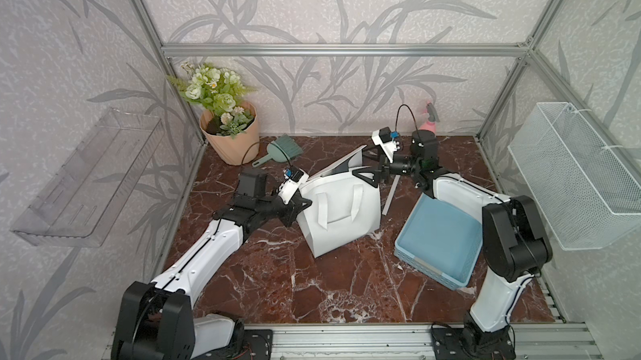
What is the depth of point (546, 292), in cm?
85.8
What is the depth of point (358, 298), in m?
0.830
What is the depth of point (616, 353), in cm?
70.3
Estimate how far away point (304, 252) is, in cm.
91.6
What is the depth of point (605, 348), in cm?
73.2
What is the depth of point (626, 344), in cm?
67.8
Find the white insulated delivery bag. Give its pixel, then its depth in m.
(343, 208), 0.847 m
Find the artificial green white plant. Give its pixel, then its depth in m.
(228, 117), 1.012 m
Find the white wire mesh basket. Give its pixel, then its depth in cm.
(578, 183), 64.8 cm
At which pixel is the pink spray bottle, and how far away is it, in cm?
(430, 126), 108.8 cm
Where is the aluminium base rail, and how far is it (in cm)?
(418, 358), 74.6 cm
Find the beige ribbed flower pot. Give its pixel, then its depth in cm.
(236, 149), 105.3 cm
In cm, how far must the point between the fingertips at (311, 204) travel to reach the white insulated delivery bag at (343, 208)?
9.6
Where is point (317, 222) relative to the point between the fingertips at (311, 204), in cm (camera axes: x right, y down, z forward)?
1.9, 4.6, -1.9
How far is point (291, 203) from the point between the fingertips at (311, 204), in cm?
9.7
